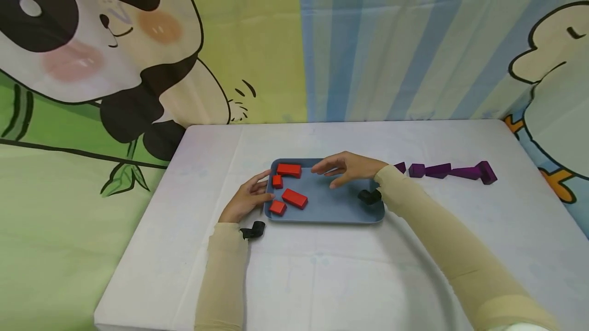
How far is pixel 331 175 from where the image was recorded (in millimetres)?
521

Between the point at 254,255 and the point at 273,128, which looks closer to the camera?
the point at 254,255

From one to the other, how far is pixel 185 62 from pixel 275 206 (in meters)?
0.46

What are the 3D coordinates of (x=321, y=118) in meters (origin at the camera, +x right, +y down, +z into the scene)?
(0.080, -0.167, 0.682)

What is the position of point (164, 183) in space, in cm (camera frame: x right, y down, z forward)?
(-37.2, 5.4, 60.5)

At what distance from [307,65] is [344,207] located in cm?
39.1

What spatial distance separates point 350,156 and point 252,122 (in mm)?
400

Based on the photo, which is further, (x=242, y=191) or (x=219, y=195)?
(x=219, y=195)

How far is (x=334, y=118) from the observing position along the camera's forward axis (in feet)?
2.23

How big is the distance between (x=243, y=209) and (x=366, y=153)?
373 millimetres

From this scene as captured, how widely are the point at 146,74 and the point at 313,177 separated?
545mm

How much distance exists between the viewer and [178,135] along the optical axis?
0.71 m

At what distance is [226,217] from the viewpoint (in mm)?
447

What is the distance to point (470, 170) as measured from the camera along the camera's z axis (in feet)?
1.73

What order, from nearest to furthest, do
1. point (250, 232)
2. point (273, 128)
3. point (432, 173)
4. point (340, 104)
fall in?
point (250, 232)
point (432, 173)
point (340, 104)
point (273, 128)

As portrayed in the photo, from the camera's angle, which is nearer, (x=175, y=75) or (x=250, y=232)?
(x=250, y=232)

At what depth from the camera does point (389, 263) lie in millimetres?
438

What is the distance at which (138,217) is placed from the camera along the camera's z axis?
55.0 centimetres

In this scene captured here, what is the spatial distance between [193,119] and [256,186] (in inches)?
15.94

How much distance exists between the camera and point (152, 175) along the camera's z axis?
0.62 meters

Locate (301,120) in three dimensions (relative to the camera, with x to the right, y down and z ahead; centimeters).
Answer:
(1.5, -16.4, 69.5)

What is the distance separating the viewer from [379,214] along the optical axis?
0.49 metres

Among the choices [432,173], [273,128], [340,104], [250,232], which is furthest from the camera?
[273,128]
